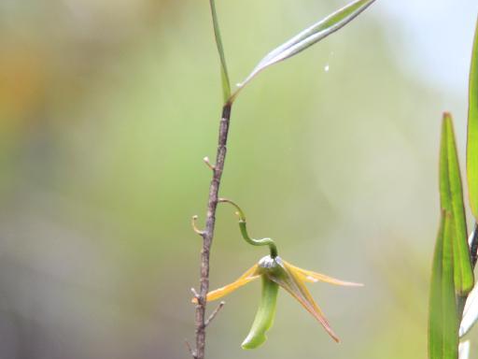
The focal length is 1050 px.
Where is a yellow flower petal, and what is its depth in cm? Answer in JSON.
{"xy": [319, 277], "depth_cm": 20.0}
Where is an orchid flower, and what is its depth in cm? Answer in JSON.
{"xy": [272, 285], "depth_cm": 19.2}
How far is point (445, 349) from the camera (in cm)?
16.9
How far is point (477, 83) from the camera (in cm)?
17.6
